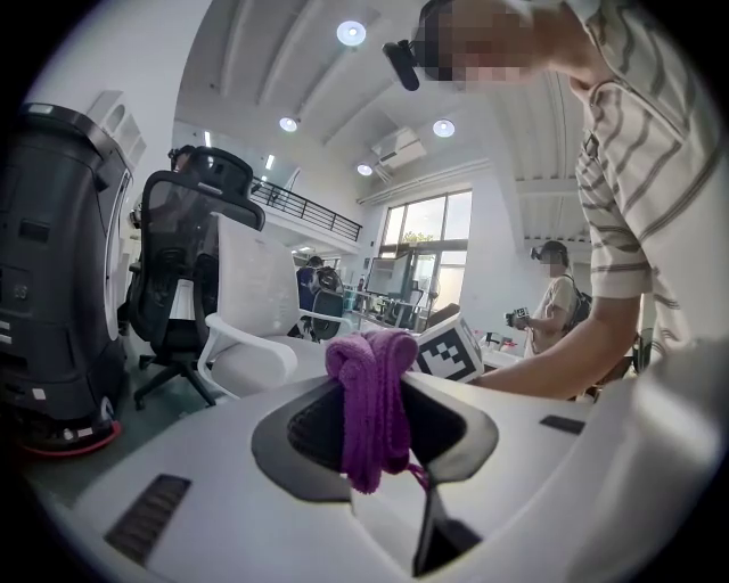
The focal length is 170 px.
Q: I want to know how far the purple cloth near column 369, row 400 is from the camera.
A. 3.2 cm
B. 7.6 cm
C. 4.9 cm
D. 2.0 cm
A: B
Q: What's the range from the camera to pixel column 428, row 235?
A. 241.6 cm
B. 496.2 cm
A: B
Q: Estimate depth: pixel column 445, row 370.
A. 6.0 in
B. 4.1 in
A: A
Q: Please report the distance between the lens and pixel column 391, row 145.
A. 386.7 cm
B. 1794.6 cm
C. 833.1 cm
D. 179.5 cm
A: A
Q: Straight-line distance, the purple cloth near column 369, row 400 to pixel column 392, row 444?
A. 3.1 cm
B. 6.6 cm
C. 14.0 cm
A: A
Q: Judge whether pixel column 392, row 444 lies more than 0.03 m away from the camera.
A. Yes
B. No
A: A
